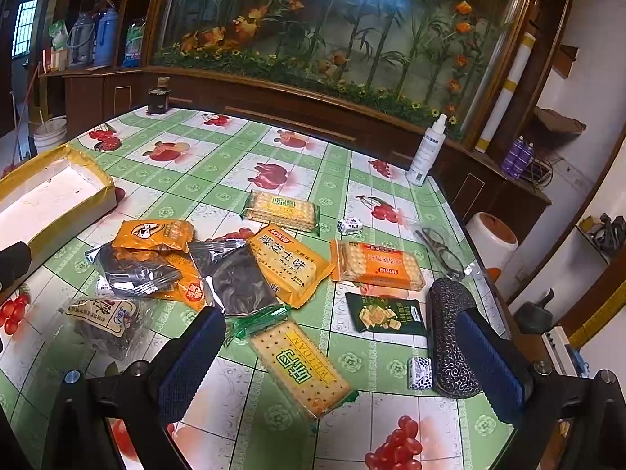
length the orange-labelled cracker pack @ (357, 261) please
A. 211 millimetres
B. 34 millimetres
C. 63 millimetres
D. 115 millimetres
-> D.
Distance from camera: which is greater, the white spray bottle or the yellow-orange packet @ (290, 265)?
A. the white spray bottle
B. the yellow-orange packet
-> A.
How far into the scene is the dark patterned case, counting from the camera?
A. 476 millimetres
B. 289 millimetres
-> B.
